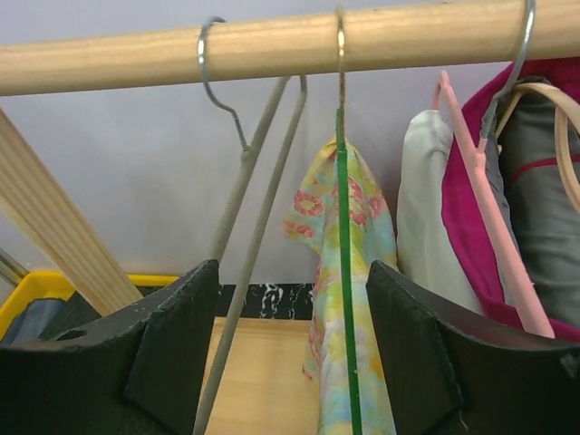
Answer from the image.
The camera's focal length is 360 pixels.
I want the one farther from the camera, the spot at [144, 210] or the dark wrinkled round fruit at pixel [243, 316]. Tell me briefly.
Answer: I can't answer that: there isn't a dark wrinkled round fruit in the photo.
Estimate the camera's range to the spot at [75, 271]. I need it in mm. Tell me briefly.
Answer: 330 millimeters.
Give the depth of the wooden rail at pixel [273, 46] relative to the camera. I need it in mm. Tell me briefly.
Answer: Around 172 millimeters.
